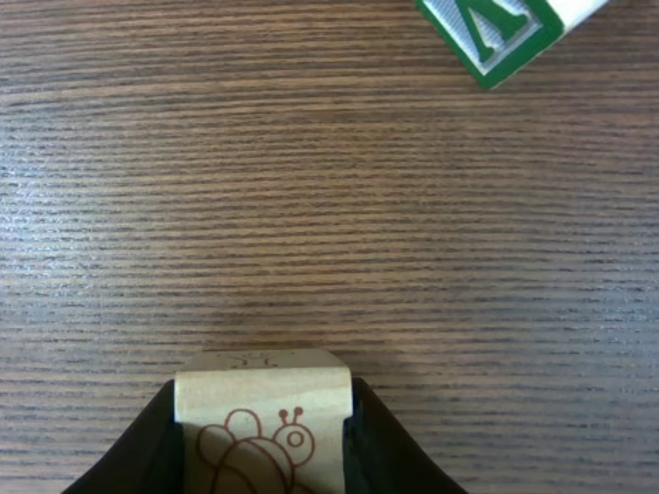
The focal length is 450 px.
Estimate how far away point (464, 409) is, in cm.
10.5
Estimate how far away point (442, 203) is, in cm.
10.7
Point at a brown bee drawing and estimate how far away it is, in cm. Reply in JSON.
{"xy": [254, 460], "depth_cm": 7.7}
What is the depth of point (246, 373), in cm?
7.8
